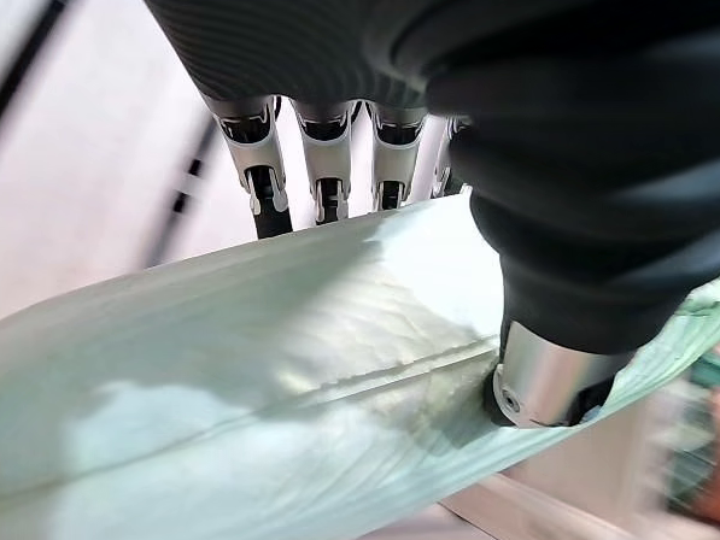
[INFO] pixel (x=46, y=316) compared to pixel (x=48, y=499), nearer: Pixel (x=48, y=499).
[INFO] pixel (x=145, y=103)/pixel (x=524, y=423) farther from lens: Pixel (x=145, y=103).
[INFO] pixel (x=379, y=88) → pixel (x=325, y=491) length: 3.6 inches.
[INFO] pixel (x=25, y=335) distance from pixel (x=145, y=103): 4.8 inches.
